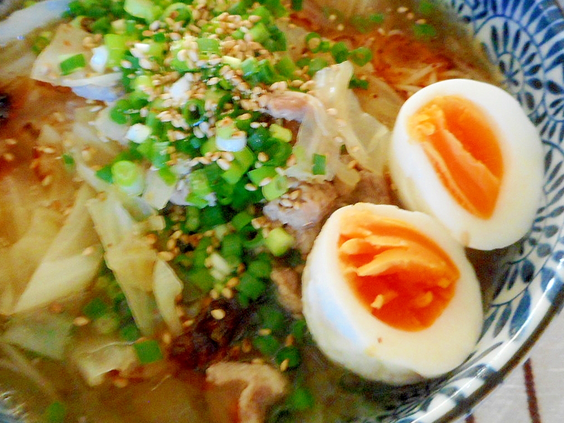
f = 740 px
> I need to know: is point (358, 168) nearer the camera than the pork slice near (243, 399) is?
No.
> I need to know: is the orange egg yolk near (395, 270) nearer the camera than the shredded cabbage near (353, 117) is?
Yes.
> I need to know: is point (13, 20) nearer the camera than point (139, 330) is?
No.
> Measure the orange egg yolk near (395, 270) to the pork slice near (243, 399), straight line. Use millimeters. Just the number.
51
> what's the real distance the shredded cabbage near (353, 117) to the noodle soup near (178, 187)
Use millimeters. Just the number.
58
